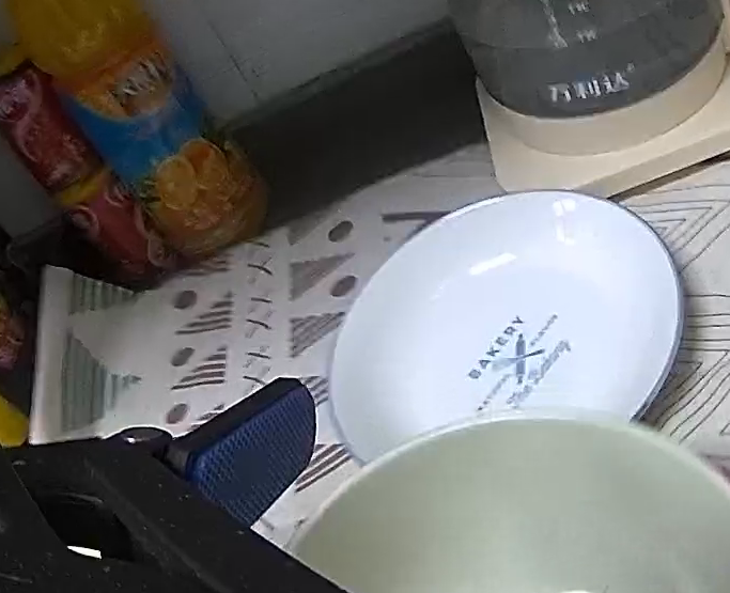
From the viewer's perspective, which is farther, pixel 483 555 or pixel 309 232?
pixel 309 232

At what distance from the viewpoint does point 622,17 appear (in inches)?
13.25

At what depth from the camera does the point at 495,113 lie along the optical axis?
18.33 inches

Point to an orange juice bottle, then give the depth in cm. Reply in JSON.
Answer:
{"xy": [115, 69], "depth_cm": 44.8}

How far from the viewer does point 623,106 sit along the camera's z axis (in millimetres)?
371

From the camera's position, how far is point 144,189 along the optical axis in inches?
19.89

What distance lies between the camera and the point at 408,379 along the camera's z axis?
38.9 centimetres

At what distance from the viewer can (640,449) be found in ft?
0.685

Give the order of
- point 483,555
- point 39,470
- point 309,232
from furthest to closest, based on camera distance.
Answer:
1. point 309,232
2. point 483,555
3. point 39,470

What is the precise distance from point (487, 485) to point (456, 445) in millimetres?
18

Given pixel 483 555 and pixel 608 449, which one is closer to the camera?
pixel 608 449

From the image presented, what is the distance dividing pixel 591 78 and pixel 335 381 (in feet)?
0.628

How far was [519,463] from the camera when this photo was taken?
0.235 m

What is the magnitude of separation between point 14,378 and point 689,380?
0.385m

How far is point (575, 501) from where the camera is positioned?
23.4cm

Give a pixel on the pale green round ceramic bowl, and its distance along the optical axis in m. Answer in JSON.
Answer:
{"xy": [543, 508], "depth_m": 0.240}

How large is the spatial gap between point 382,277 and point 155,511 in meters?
0.335

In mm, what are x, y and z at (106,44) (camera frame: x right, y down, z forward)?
(-160, -142, 440)

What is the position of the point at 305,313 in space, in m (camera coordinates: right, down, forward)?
(-0.036, 0.010, 0.468)
